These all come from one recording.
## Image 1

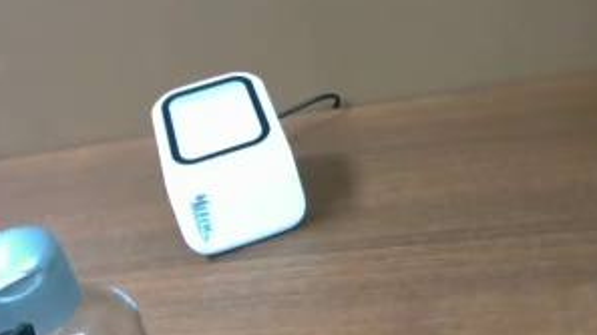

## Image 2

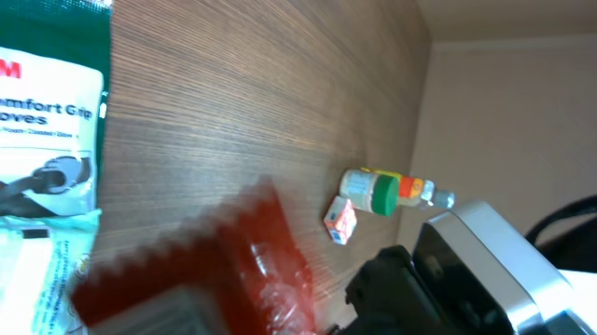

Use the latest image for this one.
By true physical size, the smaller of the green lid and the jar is the green lid.
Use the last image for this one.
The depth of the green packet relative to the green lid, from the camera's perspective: closer.
